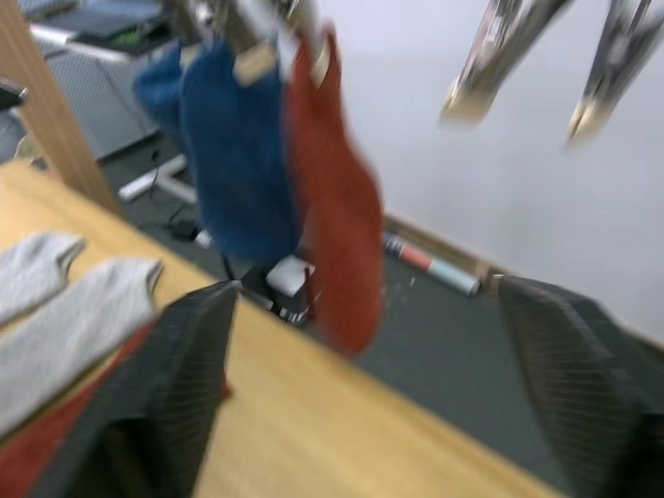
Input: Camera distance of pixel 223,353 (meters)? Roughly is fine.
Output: about 0.09 meters
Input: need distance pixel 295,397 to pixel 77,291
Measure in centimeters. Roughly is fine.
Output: about 21 centimeters
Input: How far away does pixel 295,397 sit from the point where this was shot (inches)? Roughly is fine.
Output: about 11 inches
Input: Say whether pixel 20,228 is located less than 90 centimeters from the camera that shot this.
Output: yes
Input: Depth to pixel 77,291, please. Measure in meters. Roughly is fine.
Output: about 0.34 meters
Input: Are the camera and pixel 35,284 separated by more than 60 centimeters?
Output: no
